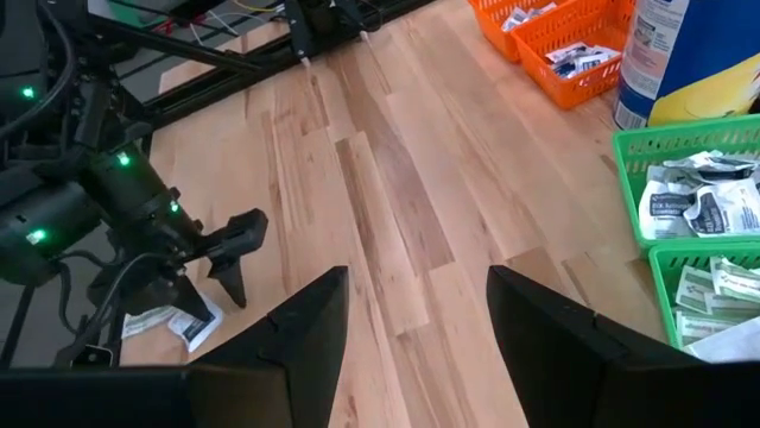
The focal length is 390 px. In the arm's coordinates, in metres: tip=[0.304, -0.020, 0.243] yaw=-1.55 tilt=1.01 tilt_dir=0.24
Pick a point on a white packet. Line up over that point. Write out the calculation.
White packet: pixel (188, 327)
Where the gripper would land: (505, 410)
Gap right in the picture ≈ -0.334 m
Gap up in the picture ≈ 0.098 m
Picture right, in the arm's axes = (cos(yaw), sin(yaw)) = (cos(-1.55), sin(-1.55)) = (0.021, -1.000)
Picture up, in the arm's axes = (-sin(yaw), cos(yaw)) = (1.000, 0.021)
Move = gap right · picture right + gap up · picture up = -0.334 · (0.021, -1.000) + 0.098 · (1.000, 0.021) = (0.091, 0.336) m
Goal = tip + move = (0.304, -0.020) + (0.091, 0.336) = (0.395, 0.316) m
Length of the move = √(0.091² + 0.336²) = 0.348 m
Lined up before the move (within 0.02 m)? 0.348 ≥ 0.02, so no
